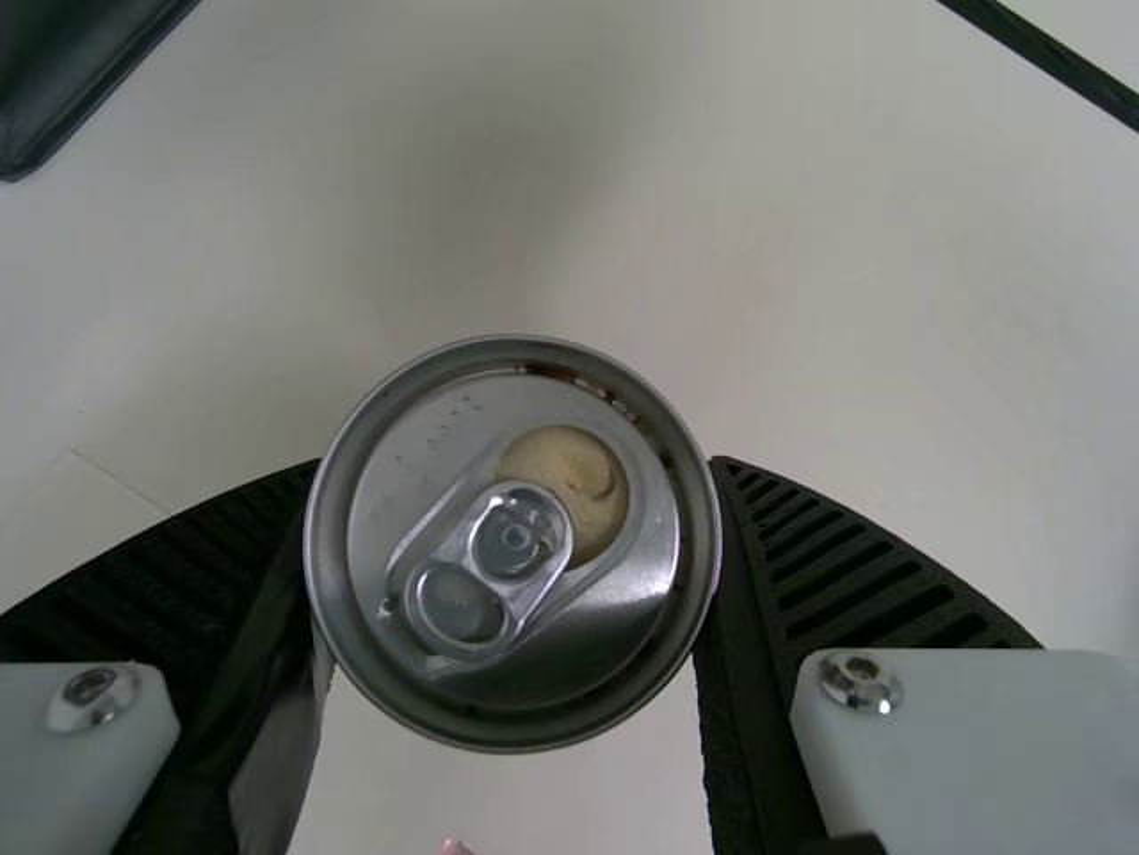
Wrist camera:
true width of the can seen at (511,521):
0.058 m
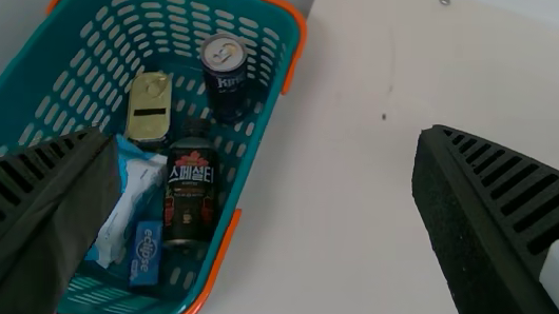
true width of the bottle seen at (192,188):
0.062 m
